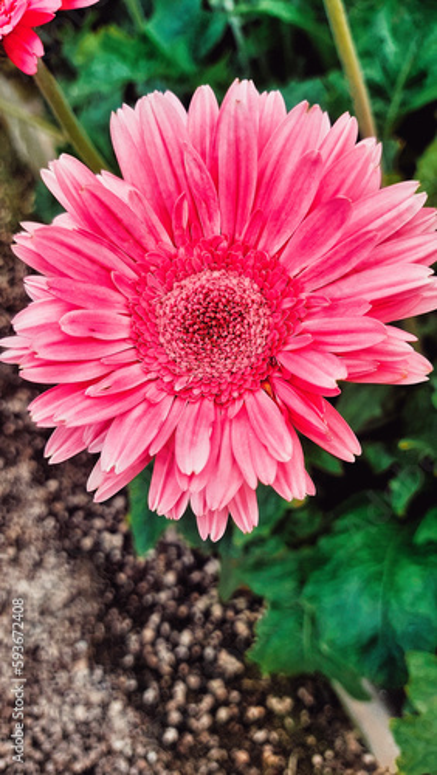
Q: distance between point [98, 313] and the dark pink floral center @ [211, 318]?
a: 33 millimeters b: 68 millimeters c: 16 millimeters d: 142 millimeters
a
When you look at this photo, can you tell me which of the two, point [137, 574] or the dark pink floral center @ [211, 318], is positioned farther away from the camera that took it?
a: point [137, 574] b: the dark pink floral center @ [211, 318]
a
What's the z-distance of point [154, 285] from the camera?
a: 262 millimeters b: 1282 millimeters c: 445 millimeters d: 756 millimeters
a
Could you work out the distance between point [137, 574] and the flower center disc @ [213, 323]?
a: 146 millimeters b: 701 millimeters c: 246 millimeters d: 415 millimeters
a
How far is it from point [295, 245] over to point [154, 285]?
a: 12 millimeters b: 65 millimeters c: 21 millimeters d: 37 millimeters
d
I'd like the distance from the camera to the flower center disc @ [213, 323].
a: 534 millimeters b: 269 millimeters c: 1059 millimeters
b
